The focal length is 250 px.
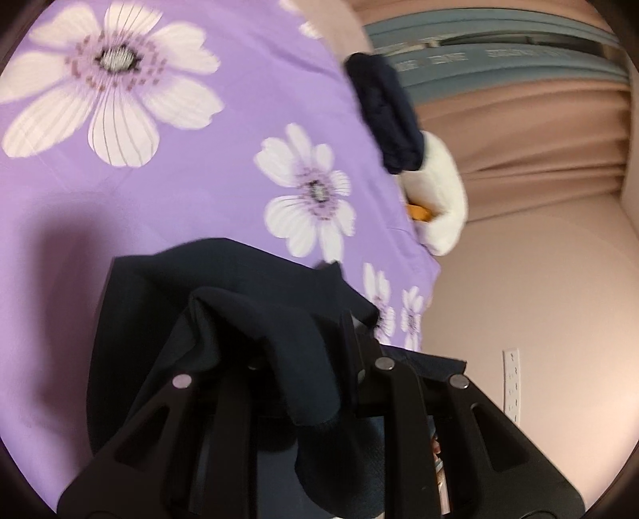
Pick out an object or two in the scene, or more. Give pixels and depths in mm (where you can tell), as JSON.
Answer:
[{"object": "purple flowered bedspread", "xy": [200, 168], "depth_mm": 197}, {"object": "white plush duck", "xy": [439, 208], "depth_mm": 732}, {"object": "dark navy garment", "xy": [168, 304]}, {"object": "wall socket", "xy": [511, 383], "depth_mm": 816}]

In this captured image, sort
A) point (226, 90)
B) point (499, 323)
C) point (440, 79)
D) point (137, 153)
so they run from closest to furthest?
point (137, 153) < point (226, 90) < point (440, 79) < point (499, 323)

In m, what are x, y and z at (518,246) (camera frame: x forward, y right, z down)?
(1.191, 1.262, -0.049)

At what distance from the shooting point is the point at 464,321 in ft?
3.850

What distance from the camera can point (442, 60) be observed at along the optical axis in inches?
30.67

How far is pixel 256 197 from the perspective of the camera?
258mm

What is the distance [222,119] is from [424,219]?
0.698 metres

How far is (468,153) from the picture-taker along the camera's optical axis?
1.122 metres

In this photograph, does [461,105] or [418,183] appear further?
[461,105]

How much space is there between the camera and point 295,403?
6.5 centimetres

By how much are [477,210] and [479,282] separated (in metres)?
0.496

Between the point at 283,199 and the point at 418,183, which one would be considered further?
the point at 418,183

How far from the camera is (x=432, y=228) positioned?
2.406 ft

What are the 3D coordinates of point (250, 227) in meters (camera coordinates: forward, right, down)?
(0.244, -0.071, -0.028)

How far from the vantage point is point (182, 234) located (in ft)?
0.569

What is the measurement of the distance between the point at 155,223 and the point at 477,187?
1.606 metres

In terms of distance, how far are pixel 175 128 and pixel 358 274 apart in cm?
38.0

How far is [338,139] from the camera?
465 mm
